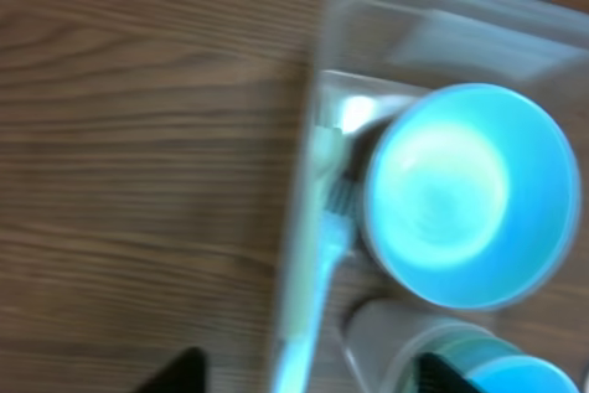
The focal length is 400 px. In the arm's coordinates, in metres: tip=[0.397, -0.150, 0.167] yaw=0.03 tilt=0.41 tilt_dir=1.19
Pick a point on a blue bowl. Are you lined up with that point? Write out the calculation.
Blue bowl: at (471, 185)
Spot straight below the gripper: (267, 254)
Gap right in the image: about 0.129 m
Gap up in the image: about 0.047 m
Image right, in the arm's axes = (cos(yaw), sin(yaw)) = (cos(0.03), sin(0.03)) = (1.000, 0.030)
Image up, in the arm's axes = (-sin(yaw), cos(yaw)) = (-0.030, 1.000)
Move = gap right * image right + gap up * image up = 0.129 * (1.000, 0.030) + 0.047 * (-0.030, 1.000) = (0.128, 0.051) m
Goal = tip + move = (0.397, -0.150) + (0.128, 0.051) = (0.525, -0.099) m
Distance to move = sqrt(0.128^2 + 0.051^2) = 0.138 m
Lined up (within 0.02 m)? 0.138 >= 0.02, so no
